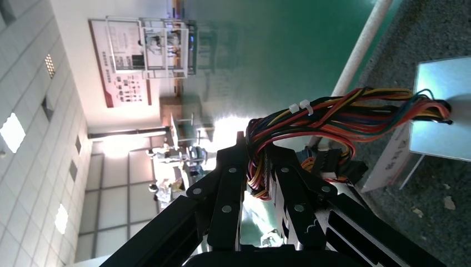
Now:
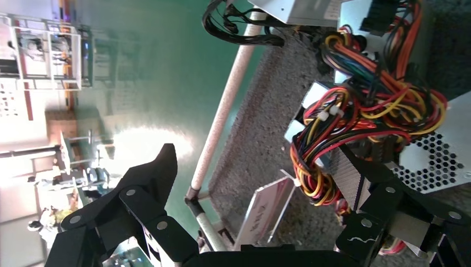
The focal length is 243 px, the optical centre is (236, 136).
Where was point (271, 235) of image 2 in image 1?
[405, 179]
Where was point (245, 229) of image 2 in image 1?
[379, 168]
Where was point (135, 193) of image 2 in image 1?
on the gripper
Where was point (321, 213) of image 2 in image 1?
out of view
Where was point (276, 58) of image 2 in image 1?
out of view
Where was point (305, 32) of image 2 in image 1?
out of view
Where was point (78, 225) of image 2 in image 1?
on the gripper
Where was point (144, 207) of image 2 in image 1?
on the gripper
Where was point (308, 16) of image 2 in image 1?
out of view
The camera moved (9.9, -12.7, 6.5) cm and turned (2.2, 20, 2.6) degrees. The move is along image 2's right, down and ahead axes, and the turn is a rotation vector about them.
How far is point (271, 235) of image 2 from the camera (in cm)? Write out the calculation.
Match in image 1: (405, 179)
Lens distortion: small
Corrected for the turn = (405, 179) rotated by (-2.2, -20, -2.6) degrees = (303, 177)
Disparity in y = 177 - 235 = -58 px
Pixels from centre = 177 - 136 = 41 px
Depth = (focal length * move down - pixels from centre * move ahead) / disparity = (243 * (-12.7) - 41 * 6.5) / (-58) = (-3086.1 - 266.5) / (-58) = -3352.6 / (-58) = 57.8 cm
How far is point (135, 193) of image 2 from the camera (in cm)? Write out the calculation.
Match in image 1: it moves with the camera, so can't triangulate
Estimated depth ~ 10.6 cm
